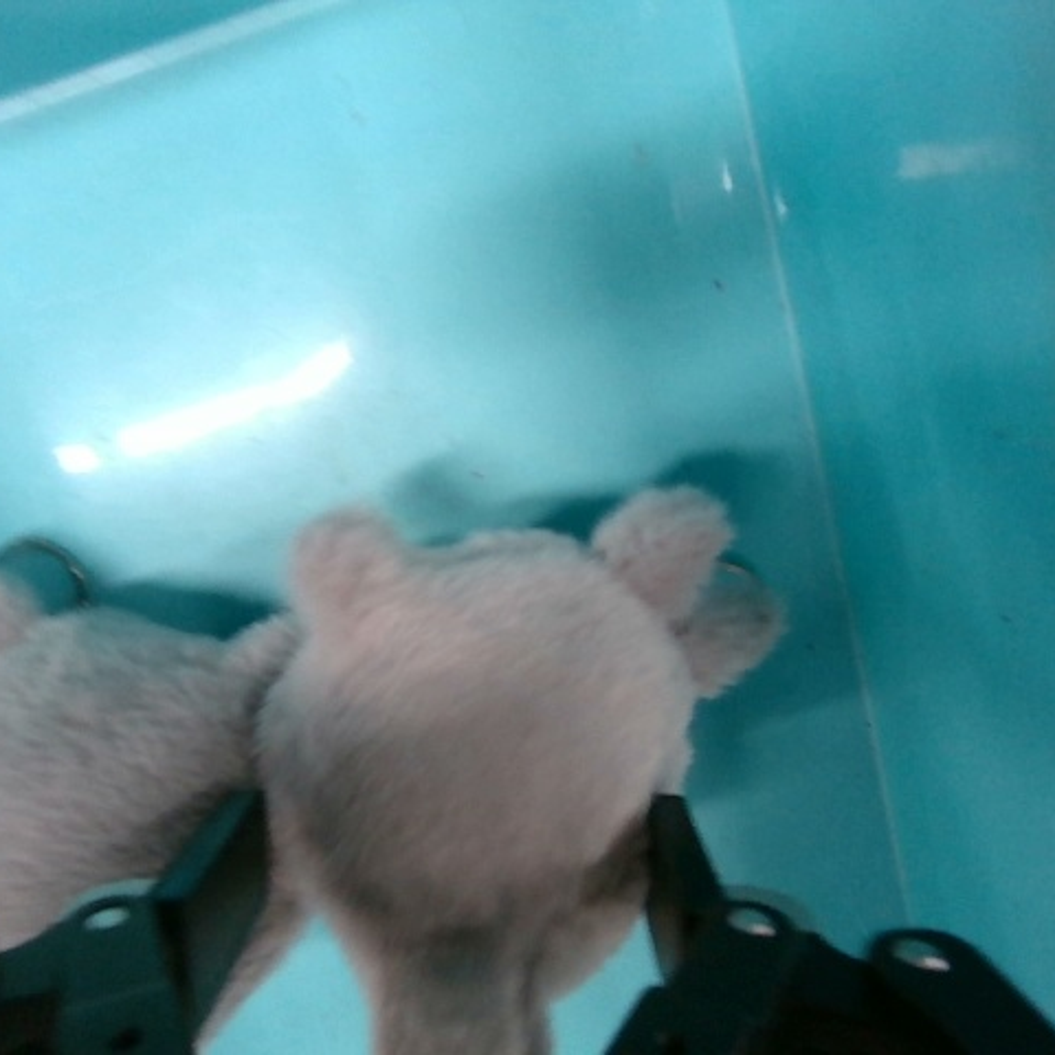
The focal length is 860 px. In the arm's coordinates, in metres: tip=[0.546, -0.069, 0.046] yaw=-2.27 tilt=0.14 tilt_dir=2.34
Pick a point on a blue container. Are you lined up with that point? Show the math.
Blue container: at (174, 280)
Spot straight below the gripper: (452, 859)
Offset right in the image ≈ -0.058 m
Offset up in the image ≈ 0.112 m
Image right, in the arm's axes = (cos(yaw), sin(yaw)) = (cos(-2.27), sin(-2.27)) = (-0.644, -0.765)
Image up, in the arm's axes = (-sin(yaw), cos(yaw)) = (0.765, -0.644)
Move = offset right × image right + offset up × image up = -0.058 × (-0.644, -0.765) + 0.112 × (0.765, -0.644) = (0.123, -0.028) m
Goal = tip + move = (0.546, -0.069) + (0.123, -0.028) = (0.669, -0.097) m
Length of the move = √(0.123² + (-0.028)²) = 0.126 m
Lined up (within 0.02 m)? 0.126 ≥ 0.02, so no
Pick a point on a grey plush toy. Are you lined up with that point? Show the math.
Grey plush toy: at (478, 713)
Spot straight below the gripper: (452, 859)
Offset right in the image ≈ 0.007 m
Offset up in the image ≈ 0.038 m
Image right, in the arm's axes = (cos(yaw), sin(yaw)) = (cos(-2.27), sin(-2.27)) = (-0.644, -0.765)
Image up, in the arm's axes = (-sin(yaw), cos(yaw)) = (0.765, -0.644)
Move = offset right × image right + offset up × image up = 0.007 × (-0.644, -0.765) + 0.038 × (0.765, -0.644) = (0.025, -0.030) m
Goal = tip + move = (0.546, -0.069) + (0.025, -0.030) = (0.571, -0.099) m
Length of the move = √(0.025² + (-0.030)²) = 0.039 m
Lined up (within 0.02 m)? 0.039 ≥ 0.02, so no
